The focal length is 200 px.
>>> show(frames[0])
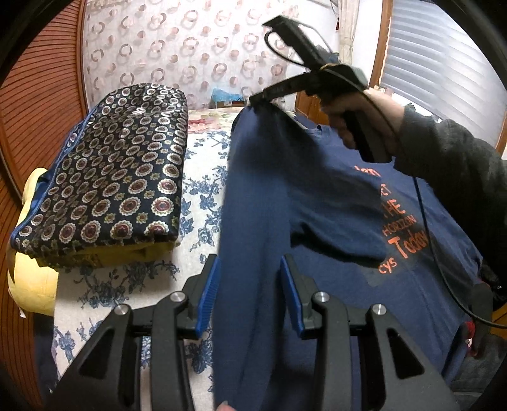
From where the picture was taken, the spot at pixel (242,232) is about 154 millimetres away.
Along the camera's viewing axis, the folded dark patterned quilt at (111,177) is 129 millimetres out.
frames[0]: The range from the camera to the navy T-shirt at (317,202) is 207 millimetres.
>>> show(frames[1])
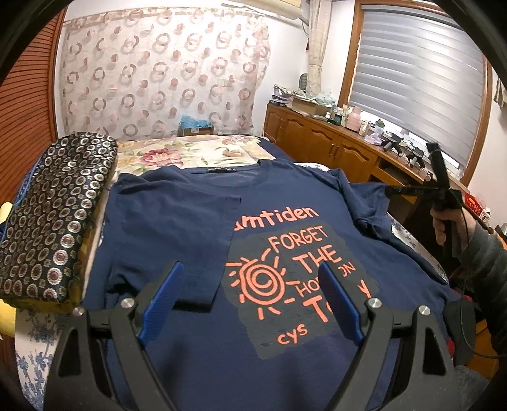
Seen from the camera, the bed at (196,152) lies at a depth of 1163 millimetres.
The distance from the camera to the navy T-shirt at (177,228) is 232 millimetres.
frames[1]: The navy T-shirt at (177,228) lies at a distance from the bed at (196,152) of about 1042 millimetres.
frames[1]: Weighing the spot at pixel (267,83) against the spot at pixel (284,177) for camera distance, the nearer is the spot at pixel (284,177).
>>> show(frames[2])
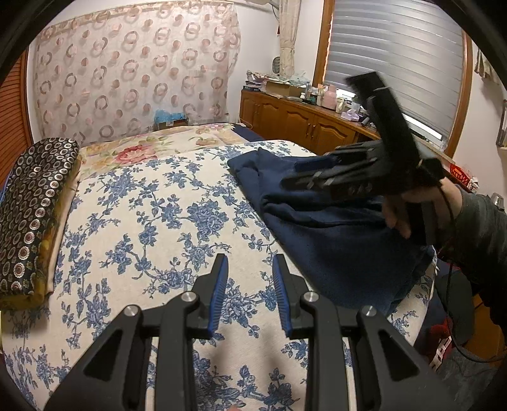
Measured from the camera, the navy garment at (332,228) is 226 millimetres away.
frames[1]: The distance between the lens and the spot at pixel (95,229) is 187 millimetres.
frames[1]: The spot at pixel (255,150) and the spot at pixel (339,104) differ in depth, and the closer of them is the spot at pixel (255,150).
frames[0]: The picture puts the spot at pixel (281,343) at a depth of 107 millimetres.
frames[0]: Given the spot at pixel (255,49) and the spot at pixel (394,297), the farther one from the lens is the spot at pixel (255,49).
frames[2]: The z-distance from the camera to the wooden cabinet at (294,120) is 1549 millimetres.
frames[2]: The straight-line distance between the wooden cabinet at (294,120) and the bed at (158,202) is 1595 millimetres.
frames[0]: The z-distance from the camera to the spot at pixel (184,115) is 235 millimetres.
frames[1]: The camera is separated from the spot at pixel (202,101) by 1776 millimetres.
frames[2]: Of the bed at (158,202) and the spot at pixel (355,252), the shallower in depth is the spot at pixel (355,252).
